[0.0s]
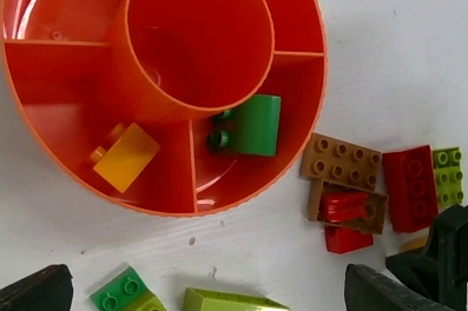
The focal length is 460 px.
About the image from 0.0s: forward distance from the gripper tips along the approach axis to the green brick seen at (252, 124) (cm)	11.1
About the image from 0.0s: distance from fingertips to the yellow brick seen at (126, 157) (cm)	10.3
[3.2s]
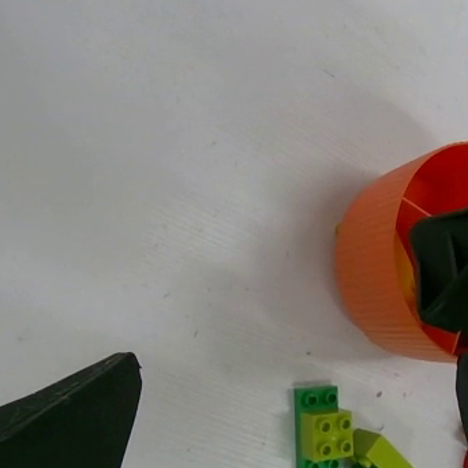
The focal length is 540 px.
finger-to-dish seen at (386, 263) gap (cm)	18.5
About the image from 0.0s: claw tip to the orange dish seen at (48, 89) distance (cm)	15.8
